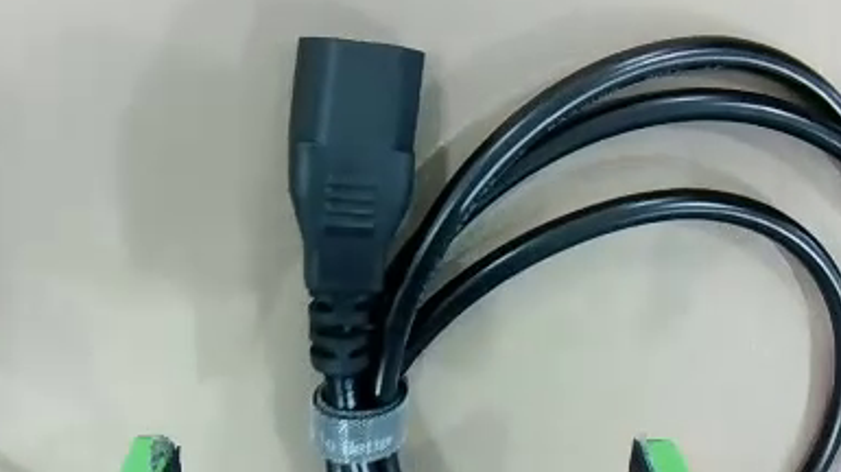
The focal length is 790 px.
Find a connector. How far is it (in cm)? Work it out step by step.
Pixel: (357, 92)
Opposite edges: (333, 376), (360, 41)
Size in pixels = √((360 - 333)² + (376 - 41)²) = 336 px
Physical size ≈ 6.1 cm
Depth = focal length × physical size / size in pixels = 790 × 6.1 / 336 = 14.3 cm
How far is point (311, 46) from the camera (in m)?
0.132
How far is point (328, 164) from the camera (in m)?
0.135
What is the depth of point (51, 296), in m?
0.156
